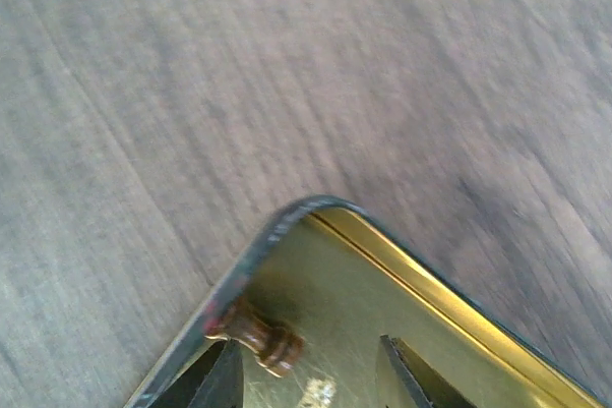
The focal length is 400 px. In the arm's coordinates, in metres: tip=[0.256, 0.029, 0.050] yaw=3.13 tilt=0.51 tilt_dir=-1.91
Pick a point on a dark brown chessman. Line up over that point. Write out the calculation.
Dark brown chessman: at (276, 346)
Going straight down, the gripper lands at: (288, 325)
Gap right in the image ≈ -0.005 m
Gap up in the image ≈ -0.006 m
Image right, in the arm's axes = (cos(yaw), sin(yaw)) = (cos(3.13), sin(3.13)) = (-1.000, 0.012)
Image up, in the arm's axes = (-sin(yaw), cos(yaw)) = (-0.012, -1.000)
Move = gap right × image right + gap up × image up = -0.005 × (-1.000, 0.012) + (-0.006) × (-0.012, -1.000) = (0.005, 0.006) m
New position = tip + move = (0.256, 0.029) + (0.005, 0.006) = (0.261, 0.035) m
Distance to move = √(0.005² + 0.006²) = 0.008 m
Lined up to begin with (within 0.02 m)? 0.008 < 0.02, so yes
